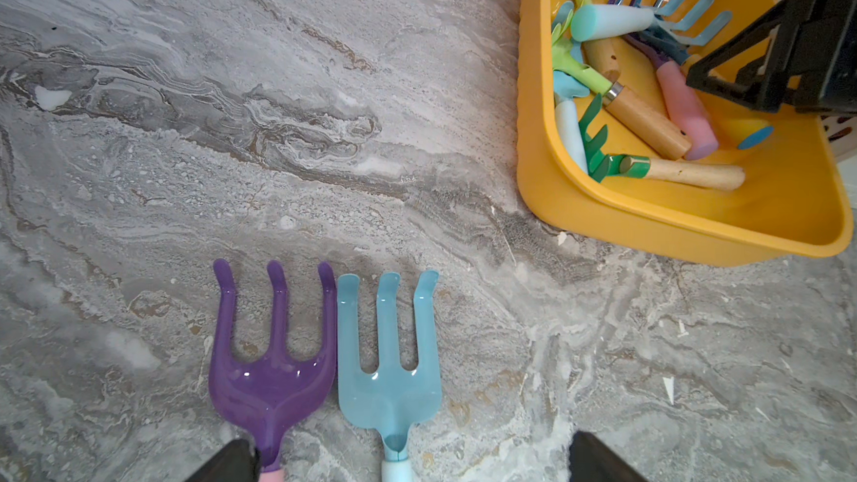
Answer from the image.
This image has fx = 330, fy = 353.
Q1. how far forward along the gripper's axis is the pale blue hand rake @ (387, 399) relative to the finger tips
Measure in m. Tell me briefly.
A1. 0.079 metres along the approach axis.

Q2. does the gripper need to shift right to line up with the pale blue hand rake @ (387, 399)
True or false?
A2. False.

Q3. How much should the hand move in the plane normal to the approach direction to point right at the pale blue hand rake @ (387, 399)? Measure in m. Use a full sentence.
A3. The gripper should go 0.014 metres to the left and 0.070 metres down.

